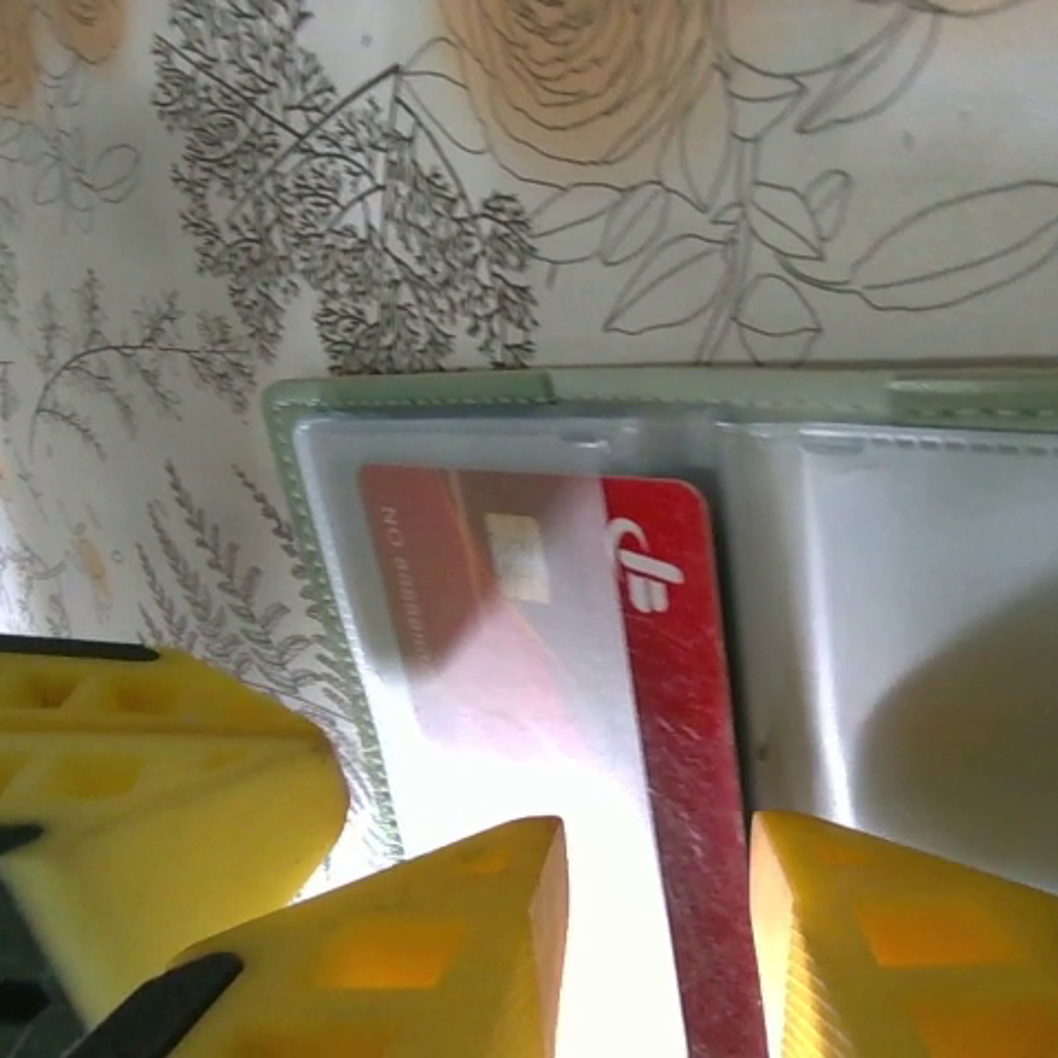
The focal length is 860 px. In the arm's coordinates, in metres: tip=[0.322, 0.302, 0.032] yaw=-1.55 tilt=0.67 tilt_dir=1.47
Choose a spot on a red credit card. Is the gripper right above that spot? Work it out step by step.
Red credit card: at (660, 527)
Spot straight below the gripper: (731, 789)
Offset right in the image ~ -0.010 m
Offset up in the image ~ 0.032 m
Image right, in the arm's axes = (cos(yaw), sin(yaw)) = (cos(-1.55), sin(-1.55)) = (0.021, -1.000)
Image up, in the arm's axes = (-sin(yaw), cos(yaw)) = (1.000, 0.021)
Move = offset right * image right + offset up * image up = -0.010 * (0.021, -1.000) + 0.032 * (1.000, 0.021) = (0.032, 0.011) m
New position = tip + move = (0.322, 0.302) + (0.032, 0.011) = (0.354, 0.313) m
Length of the move = sqrt(0.032**2 + 0.011**2) = 0.034 m
Lined up (within 0.02 m)? 0.034 >= 0.02, so no
